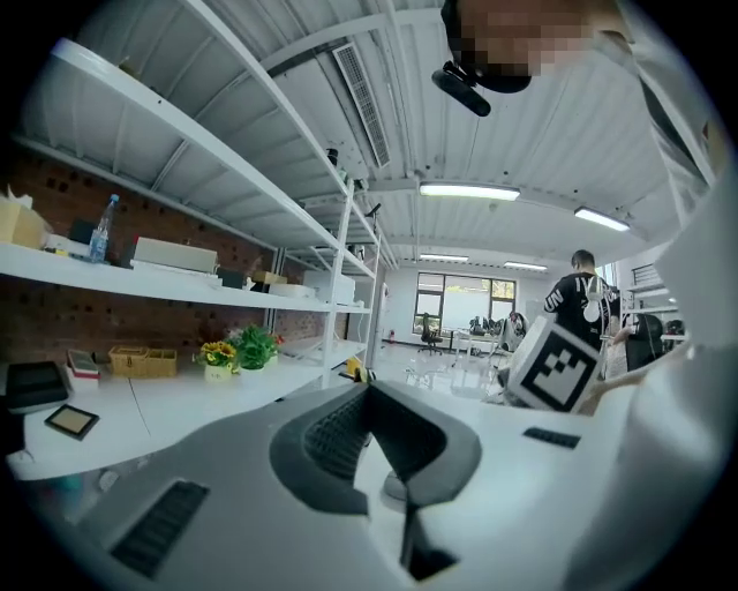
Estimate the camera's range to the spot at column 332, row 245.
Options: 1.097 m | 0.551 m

1.097 m

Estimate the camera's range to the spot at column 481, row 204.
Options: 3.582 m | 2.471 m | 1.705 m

2.471 m

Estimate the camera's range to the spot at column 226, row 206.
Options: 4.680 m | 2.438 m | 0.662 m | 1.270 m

0.662 m

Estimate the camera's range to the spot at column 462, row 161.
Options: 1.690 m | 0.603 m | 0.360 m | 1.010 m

1.690 m

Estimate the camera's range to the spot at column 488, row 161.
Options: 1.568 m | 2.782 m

1.568 m

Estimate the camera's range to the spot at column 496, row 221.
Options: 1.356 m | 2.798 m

2.798 m

